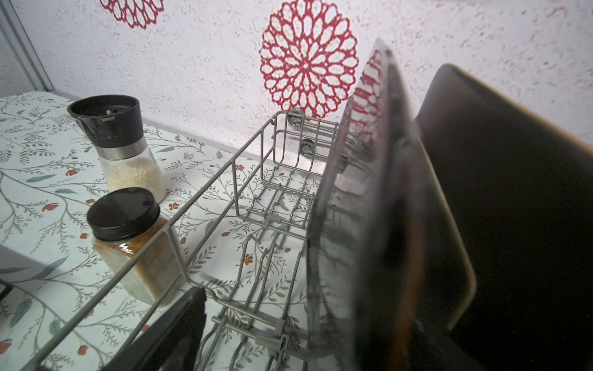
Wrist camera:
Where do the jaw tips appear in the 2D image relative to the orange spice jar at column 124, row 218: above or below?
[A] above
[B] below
[B]
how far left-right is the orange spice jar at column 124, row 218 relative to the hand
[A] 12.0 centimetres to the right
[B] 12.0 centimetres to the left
[B]
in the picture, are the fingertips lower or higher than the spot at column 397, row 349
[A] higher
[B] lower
[A]
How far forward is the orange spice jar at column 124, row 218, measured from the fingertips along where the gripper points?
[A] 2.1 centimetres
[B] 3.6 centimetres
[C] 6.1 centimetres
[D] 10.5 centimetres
[C]
